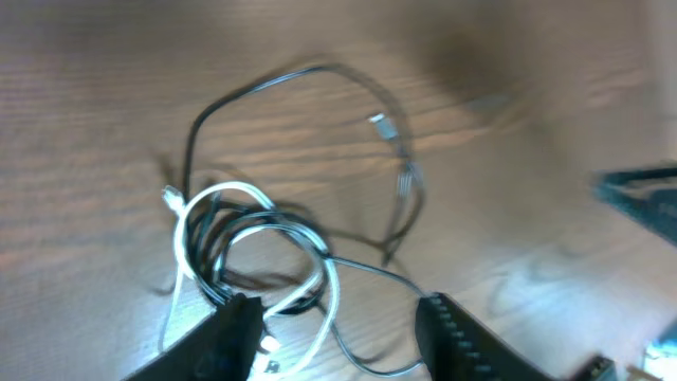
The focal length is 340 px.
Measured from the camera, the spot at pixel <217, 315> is 7.6 cm away.
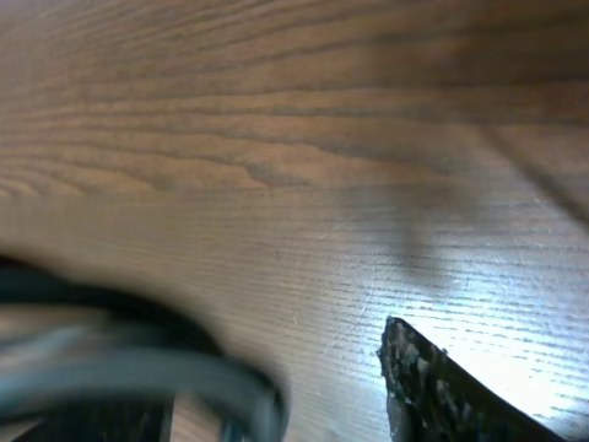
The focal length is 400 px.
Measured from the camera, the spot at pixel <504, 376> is 16.5 cm away.
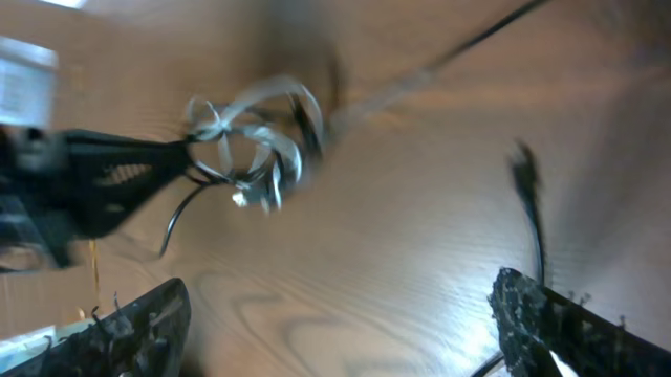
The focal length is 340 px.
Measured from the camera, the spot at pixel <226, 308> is 46.1 cm away.
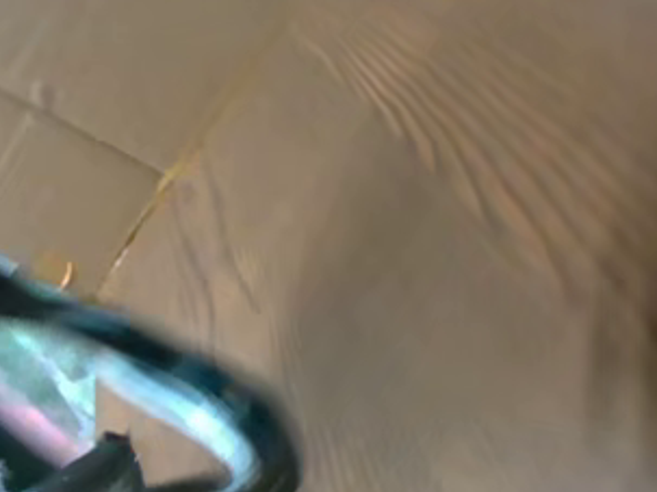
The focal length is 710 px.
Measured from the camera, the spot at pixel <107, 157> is 95.2 cm away.
